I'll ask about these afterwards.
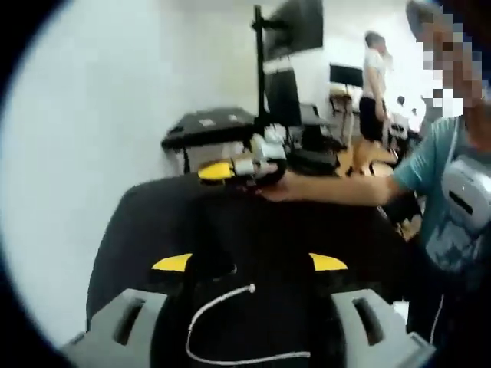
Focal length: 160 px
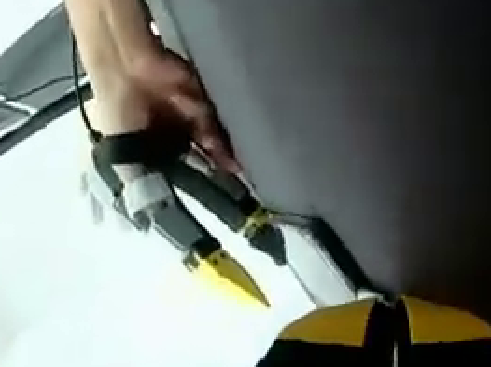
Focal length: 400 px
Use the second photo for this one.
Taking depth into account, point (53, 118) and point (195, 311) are 47 centimeters apart.
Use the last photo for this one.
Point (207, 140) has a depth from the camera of 30 centimeters.
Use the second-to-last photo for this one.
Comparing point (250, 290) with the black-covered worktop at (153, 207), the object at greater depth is the black-covered worktop at (153, 207).
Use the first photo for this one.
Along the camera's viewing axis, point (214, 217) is 33 centimeters out.
